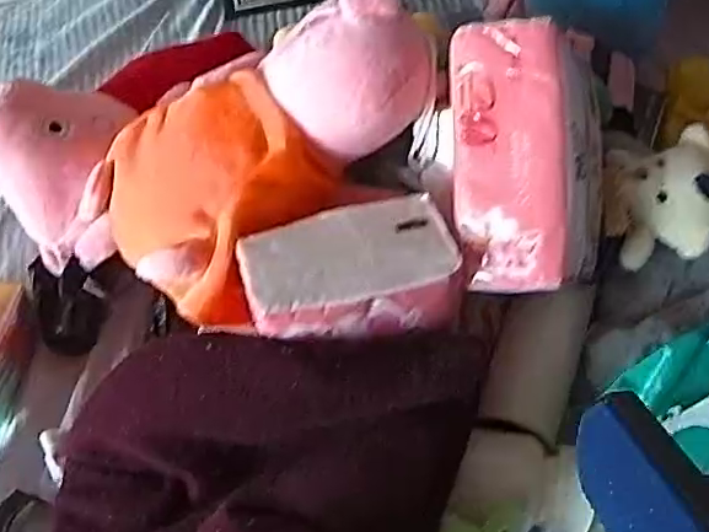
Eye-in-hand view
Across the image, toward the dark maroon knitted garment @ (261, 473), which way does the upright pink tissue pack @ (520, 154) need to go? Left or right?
left
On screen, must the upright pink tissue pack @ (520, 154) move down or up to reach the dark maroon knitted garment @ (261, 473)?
down
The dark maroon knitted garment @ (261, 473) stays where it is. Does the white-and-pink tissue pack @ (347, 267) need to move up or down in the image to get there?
down
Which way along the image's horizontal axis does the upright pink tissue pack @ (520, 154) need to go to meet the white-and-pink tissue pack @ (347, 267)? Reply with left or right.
left
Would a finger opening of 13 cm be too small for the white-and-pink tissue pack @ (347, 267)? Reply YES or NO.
NO.
